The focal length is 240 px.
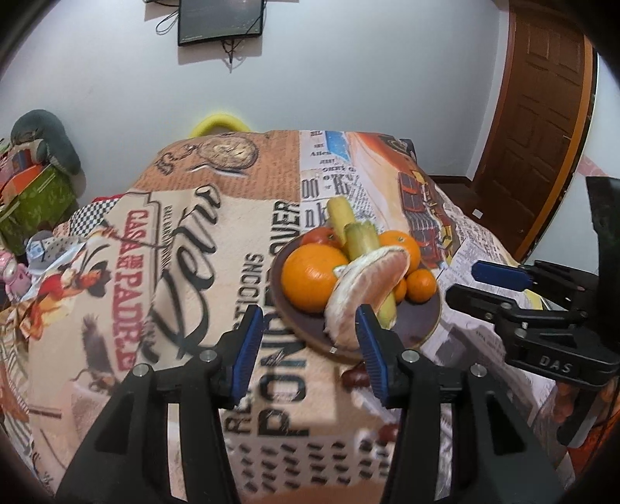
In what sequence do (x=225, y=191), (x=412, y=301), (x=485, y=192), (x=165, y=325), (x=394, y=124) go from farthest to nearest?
(x=485, y=192) → (x=394, y=124) → (x=225, y=191) → (x=412, y=301) → (x=165, y=325)

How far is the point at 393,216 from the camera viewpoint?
36.2cm

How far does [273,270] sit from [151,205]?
25.1 centimetres

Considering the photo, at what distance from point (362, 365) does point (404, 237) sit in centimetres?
15.5

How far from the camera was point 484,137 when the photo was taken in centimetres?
150.7

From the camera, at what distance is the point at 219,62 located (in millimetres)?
817

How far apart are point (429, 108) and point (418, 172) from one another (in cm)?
127.9

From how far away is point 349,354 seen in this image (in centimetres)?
18.1

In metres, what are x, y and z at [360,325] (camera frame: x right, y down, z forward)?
(0.023, 0.034, 0.102)

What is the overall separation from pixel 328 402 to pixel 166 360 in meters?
0.150

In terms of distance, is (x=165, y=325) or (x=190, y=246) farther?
(x=190, y=246)

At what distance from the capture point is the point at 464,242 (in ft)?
1.102

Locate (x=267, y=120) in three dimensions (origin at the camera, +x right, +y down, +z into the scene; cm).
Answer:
(-23.1, -68.6, 111.9)

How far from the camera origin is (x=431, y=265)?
0.297m

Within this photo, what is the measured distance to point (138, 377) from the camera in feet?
0.183

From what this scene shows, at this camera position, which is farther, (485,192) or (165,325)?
(485,192)

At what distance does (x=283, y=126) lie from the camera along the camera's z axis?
1171 millimetres

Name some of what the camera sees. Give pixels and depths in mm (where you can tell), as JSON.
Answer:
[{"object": "wooden door", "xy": [543, 116]}, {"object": "dark round plate", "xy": [411, 330], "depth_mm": 215}, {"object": "red fruit", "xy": [320, 235], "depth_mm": 260}, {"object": "peeled pomelo wedge", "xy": [364, 287], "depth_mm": 183}]
